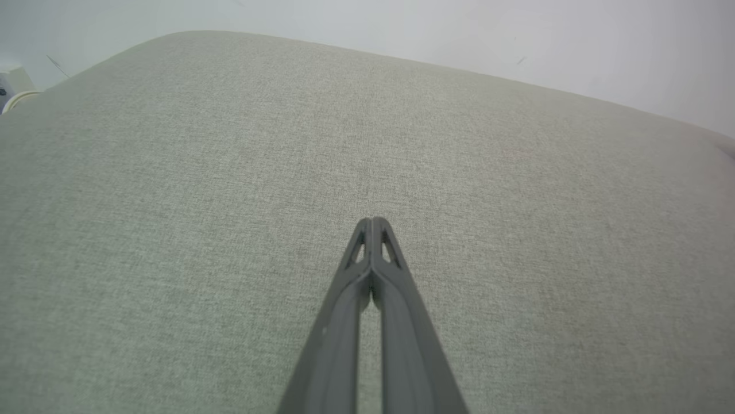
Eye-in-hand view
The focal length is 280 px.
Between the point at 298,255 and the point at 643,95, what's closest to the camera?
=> point at 298,255
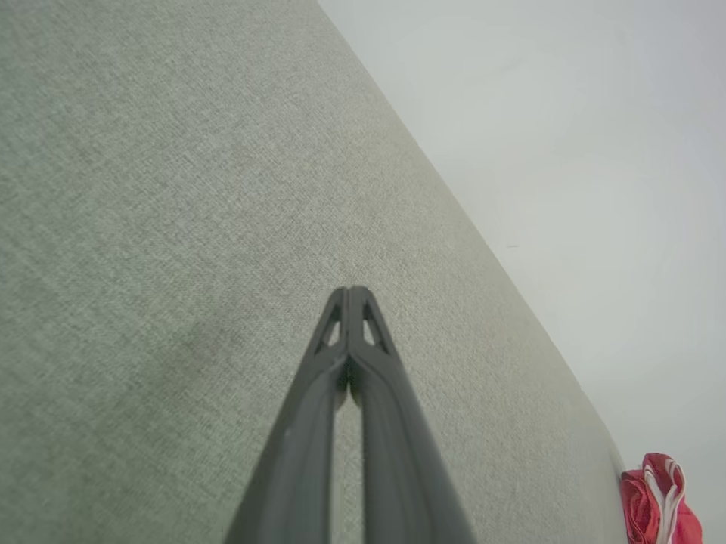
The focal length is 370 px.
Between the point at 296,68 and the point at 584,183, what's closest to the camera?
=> point at 296,68
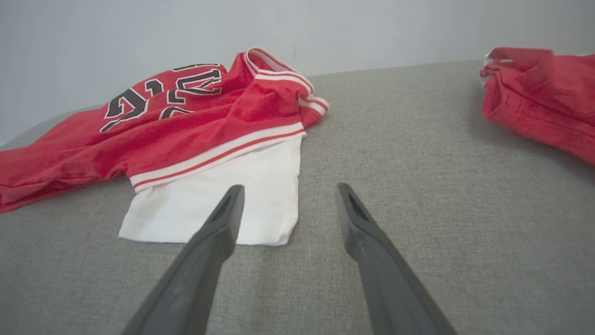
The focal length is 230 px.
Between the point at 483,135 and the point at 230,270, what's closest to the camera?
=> point at 230,270
